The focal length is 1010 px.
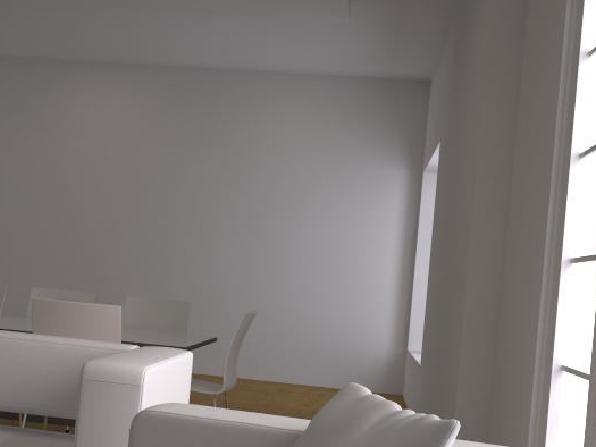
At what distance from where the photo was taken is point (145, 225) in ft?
37.8

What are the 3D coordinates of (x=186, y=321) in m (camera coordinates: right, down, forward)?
(-0.78, 0.69, 6.97)

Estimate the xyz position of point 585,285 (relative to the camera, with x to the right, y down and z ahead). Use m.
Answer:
(1.03, 0.23, 3.72)

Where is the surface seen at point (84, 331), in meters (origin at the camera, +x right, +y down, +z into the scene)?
(-1.08, 0.55, 5.02)

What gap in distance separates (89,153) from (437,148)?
14.4ft

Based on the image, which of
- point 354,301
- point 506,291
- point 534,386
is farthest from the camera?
point 354,301

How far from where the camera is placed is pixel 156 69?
1164 cm

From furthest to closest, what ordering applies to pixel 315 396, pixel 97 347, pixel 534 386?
pixel 315 396 > pixel 534 386 > pixel 97 347

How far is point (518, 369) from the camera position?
4.71 m

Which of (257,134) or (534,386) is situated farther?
(257,134)

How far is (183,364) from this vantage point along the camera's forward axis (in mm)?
3264

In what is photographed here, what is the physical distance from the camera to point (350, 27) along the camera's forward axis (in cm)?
938

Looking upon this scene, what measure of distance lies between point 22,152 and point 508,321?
7.92 meters

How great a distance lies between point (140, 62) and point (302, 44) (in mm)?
2328

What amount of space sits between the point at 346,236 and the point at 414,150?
3.98 feet

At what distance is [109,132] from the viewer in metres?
11.6

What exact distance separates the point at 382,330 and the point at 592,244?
7.69 metres

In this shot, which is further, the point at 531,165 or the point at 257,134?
the point at 257,134

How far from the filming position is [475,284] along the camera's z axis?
5554 mm

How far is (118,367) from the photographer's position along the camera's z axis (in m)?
2.70

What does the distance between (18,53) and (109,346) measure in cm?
892

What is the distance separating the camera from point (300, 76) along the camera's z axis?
11537 millimetres

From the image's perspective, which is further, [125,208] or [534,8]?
[125,208]
